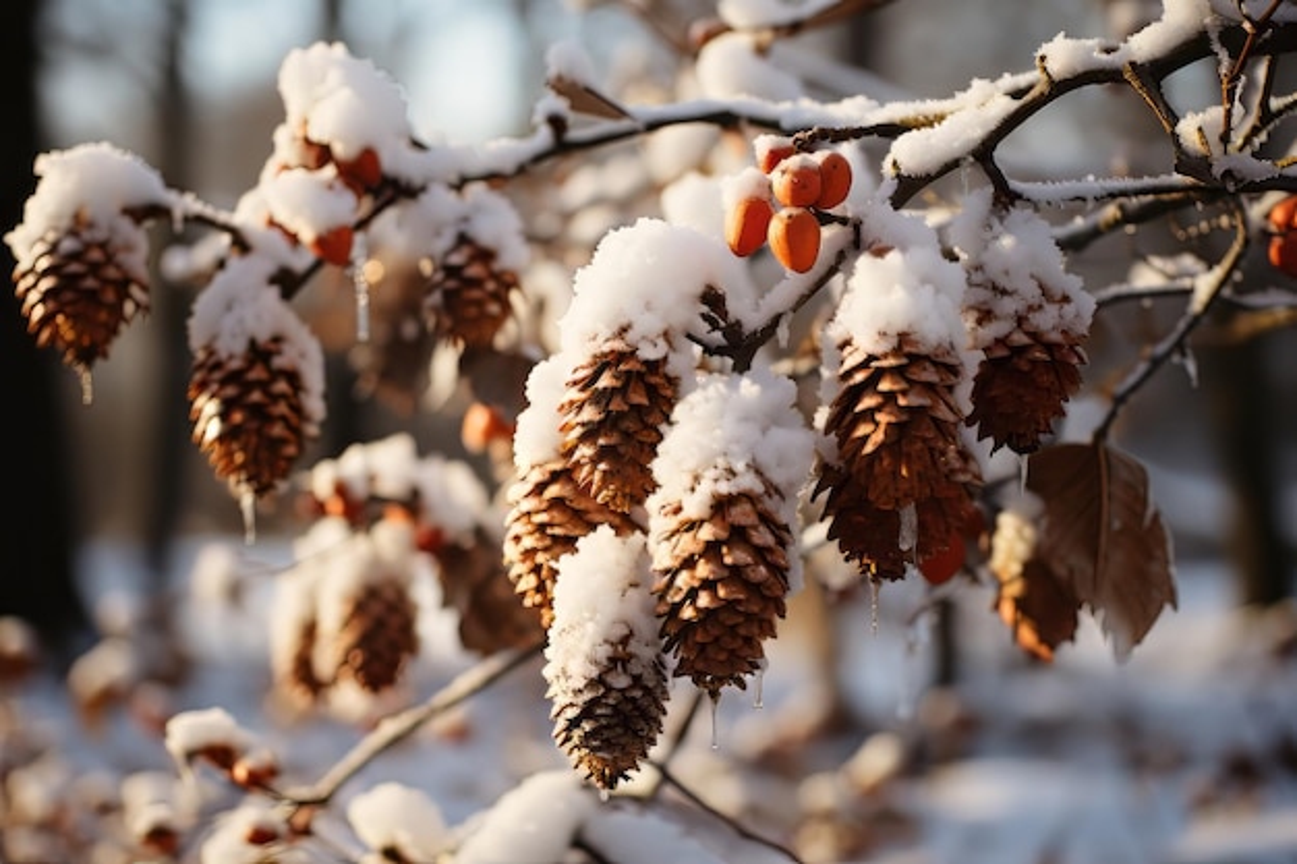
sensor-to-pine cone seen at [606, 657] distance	0.380 meters
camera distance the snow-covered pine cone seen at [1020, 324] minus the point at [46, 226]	-0.078 meters
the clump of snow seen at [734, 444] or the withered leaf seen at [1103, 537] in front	the clump of snow
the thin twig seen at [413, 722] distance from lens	0.532 meters
